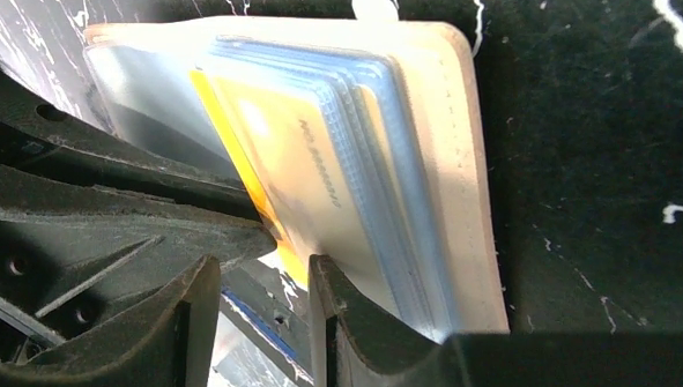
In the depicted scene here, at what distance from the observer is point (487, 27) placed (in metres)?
0.08

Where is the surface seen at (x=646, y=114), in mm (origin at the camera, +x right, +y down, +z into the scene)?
(41, -11, 72)

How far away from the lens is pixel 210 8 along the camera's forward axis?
137mm

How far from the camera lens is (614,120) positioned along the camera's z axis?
0.249 feet

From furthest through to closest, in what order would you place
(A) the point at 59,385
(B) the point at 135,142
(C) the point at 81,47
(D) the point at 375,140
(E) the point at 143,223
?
(C) the point at 81,47 > (B) the point at 135,142 > (E) the point at 143,223 > (D) the point at 375,140 > (A) the point at 59,385

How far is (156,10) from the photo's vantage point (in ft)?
0.53

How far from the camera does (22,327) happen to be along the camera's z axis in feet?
0.49

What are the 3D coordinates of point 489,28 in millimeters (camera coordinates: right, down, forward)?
(23, -26, 81)

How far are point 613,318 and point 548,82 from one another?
0.160 feet

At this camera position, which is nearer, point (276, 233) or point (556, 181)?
point (556, 181)

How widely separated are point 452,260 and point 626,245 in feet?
0.12

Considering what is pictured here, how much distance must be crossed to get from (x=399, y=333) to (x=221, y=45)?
0.276ft

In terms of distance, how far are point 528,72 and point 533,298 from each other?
53mm

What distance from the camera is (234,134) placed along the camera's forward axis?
136 mm

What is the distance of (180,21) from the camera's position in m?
0.15

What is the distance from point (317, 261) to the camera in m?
0.13

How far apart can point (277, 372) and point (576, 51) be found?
351 millimetres

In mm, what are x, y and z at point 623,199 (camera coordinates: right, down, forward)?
(43, 1, 82)

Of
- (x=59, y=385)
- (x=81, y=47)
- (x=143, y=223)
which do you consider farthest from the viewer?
(x=81, y=47)

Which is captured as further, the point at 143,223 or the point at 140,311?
the point at 143,223

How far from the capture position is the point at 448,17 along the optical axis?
0.279ft

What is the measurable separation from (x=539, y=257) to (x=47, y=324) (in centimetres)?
14.4

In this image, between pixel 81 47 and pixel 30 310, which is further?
pixel 81 47
